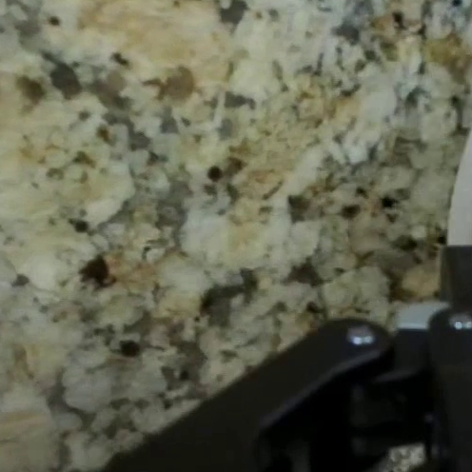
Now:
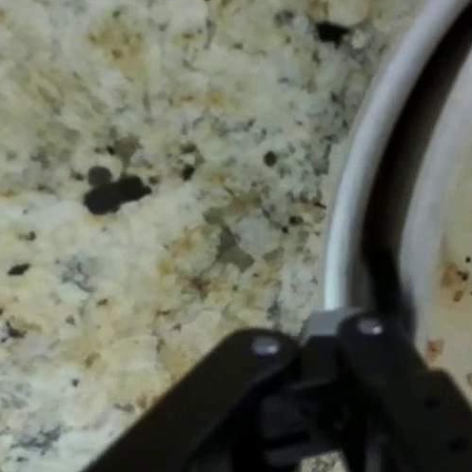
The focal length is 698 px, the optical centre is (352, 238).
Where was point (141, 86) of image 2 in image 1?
out of view
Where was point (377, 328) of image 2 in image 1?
on the gripper
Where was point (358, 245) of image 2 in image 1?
moved
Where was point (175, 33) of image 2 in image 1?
out of view
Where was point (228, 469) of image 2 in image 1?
on the gripper
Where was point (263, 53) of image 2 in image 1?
out of view
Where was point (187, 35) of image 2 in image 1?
out of view
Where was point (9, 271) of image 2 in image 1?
out of view
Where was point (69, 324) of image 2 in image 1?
out of view
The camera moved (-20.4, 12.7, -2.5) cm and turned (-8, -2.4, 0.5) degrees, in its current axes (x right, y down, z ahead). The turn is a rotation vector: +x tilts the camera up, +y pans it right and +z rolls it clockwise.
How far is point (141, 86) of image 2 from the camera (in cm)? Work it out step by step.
Match in image 1: out of view, so can't triangulate
Estimated depth ≈ 18.6 cm
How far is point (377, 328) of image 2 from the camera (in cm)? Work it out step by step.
Match in image 1: it moves with the camera, so can't triangulate
Estimated depth ≈ 12.6 cm
